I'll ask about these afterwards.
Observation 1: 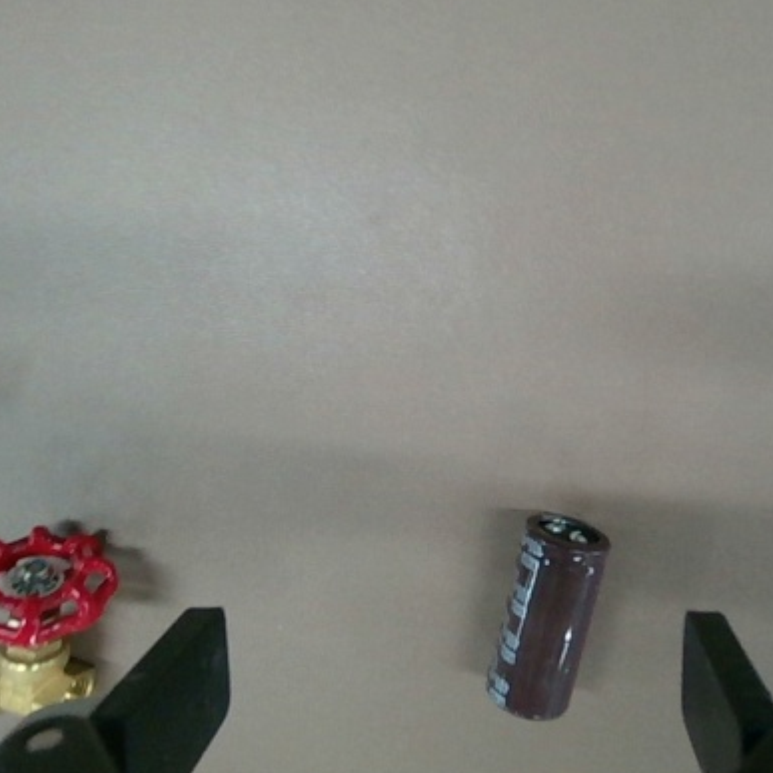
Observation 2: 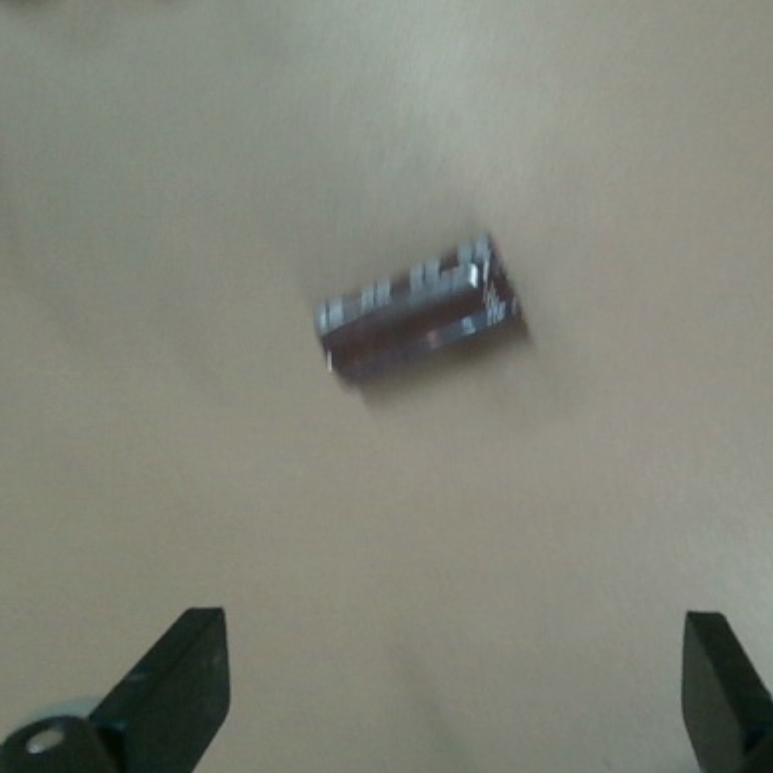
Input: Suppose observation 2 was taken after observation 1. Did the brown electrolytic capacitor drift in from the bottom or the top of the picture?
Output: The bottom
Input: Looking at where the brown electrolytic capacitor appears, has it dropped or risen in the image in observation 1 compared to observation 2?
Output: Dropped
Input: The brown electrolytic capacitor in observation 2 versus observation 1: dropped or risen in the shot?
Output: Risen
